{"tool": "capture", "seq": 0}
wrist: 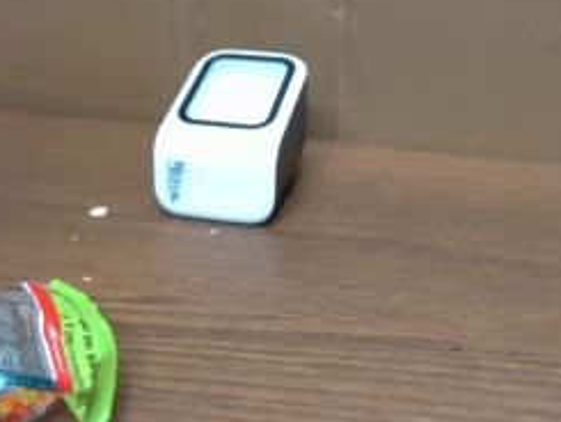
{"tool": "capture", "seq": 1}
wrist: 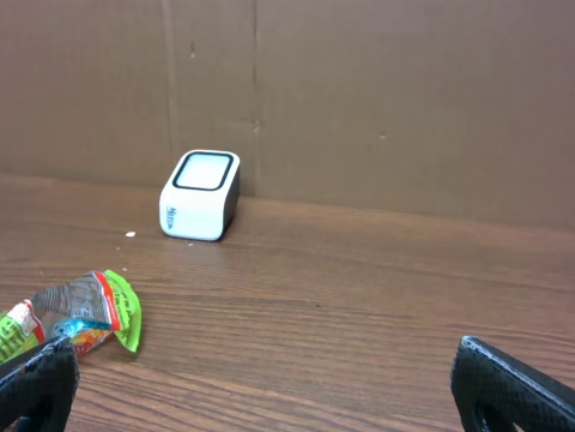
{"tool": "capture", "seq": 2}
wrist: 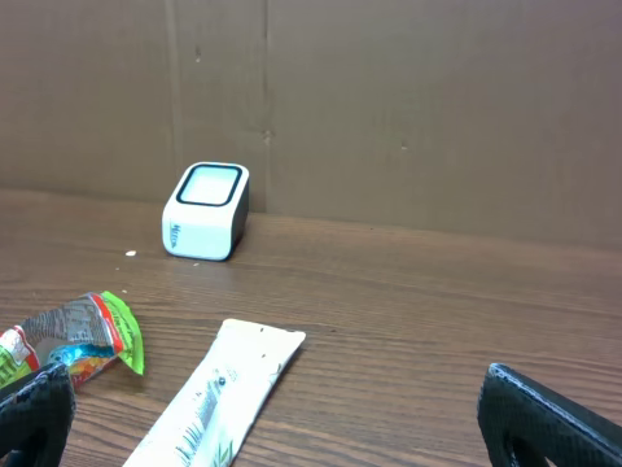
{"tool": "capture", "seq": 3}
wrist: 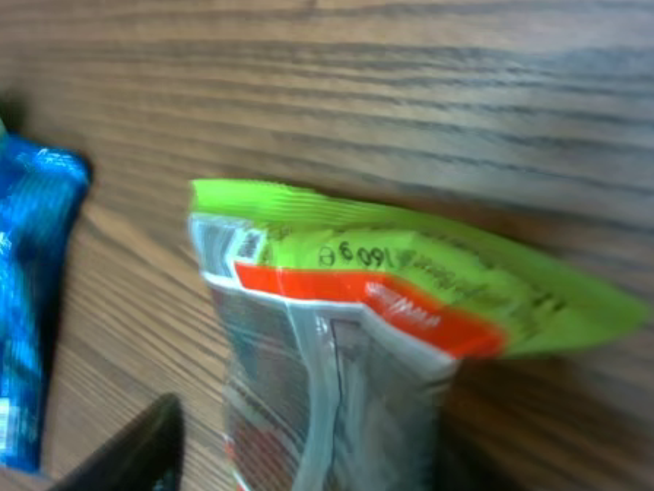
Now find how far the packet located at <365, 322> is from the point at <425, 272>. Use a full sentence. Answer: Measured point to point, the point at <425, 272> and the packet located at <365, 322> are 2.0 cm apart.
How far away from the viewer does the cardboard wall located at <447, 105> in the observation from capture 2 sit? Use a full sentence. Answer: The picture puts the cardboard wall located at <447, 105> in the observation from capture 2 at a depth of 56.4 cm.
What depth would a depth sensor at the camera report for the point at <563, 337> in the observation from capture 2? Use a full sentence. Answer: From the lens, the point at <563, 337> in the observation from capture 2 is about 41.9 cm away.
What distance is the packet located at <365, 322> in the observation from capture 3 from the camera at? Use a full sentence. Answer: The distance from the camera to the packet located at <365, 322> in the observation from capture 3 is 12.2 cm.
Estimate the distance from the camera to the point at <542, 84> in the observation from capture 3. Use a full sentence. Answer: The picture puts the point at <542, 84> in the observation from capture 3 at a depth of 13.5 cm.
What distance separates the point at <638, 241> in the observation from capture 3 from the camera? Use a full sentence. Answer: From the lens, the point at <638, 241> in the observation from capture 3 is about 13.1 cm away.
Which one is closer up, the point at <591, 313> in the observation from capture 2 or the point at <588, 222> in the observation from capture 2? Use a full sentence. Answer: Of the point at <591, 313> in the observation from capture 2 and the point at <588, 222> in the observation from capture 2, nearest the camera position is the point at <591, 313> in the observation from capture 2.
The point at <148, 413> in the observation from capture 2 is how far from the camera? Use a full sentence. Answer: The picture puts the point at <148, 413> in the observation from capture 2 at a depth of 30.4 cm.
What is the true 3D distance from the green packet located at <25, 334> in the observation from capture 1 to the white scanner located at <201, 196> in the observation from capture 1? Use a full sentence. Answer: The real-world distance between the green packet located at <25, 334> in the observation from capture 1 and the white scanner located at <201, 196> in the observation from capture 1 is approximately 26.9 cm.
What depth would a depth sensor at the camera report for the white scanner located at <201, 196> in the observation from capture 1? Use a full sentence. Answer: The z-distance from the camera to the white scanner located at <201, 196> in the observation from capture 1 is 50.4 cm.
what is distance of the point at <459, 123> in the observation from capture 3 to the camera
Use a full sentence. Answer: Along the camera's viewing axis, the point at <459, 123> in the observation from capture 3 is 14.5 cm out.
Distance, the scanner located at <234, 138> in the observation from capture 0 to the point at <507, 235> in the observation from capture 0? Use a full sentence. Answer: Between the scanner located at <234, 138> in the observation from capture 0 and the point at <507, 235> in the observation from capture 0, the distance is 19.9 cm.
